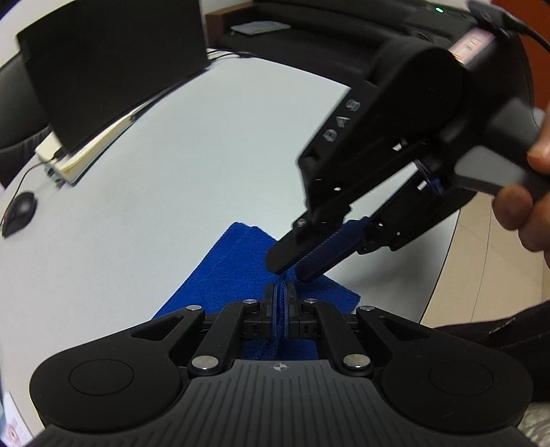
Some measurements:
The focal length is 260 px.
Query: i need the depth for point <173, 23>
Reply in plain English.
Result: It's 29.1 cm away.
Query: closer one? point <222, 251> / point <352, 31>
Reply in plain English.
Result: Point <222, 251> is closer.
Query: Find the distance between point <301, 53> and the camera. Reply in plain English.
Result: Around 125.3 cm.
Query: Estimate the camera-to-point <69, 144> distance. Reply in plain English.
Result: About 26.5 cm from the camera.
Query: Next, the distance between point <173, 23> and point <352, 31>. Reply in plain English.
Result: About 153.2 cm apart.
